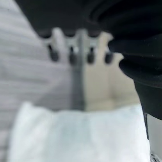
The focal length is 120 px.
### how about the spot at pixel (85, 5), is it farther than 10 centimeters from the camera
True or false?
false

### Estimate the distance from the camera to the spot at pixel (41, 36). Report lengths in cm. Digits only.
11.2

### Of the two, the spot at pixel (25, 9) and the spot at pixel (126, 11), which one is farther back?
spot at pixel (25, 9)

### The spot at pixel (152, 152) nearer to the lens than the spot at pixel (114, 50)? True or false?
false

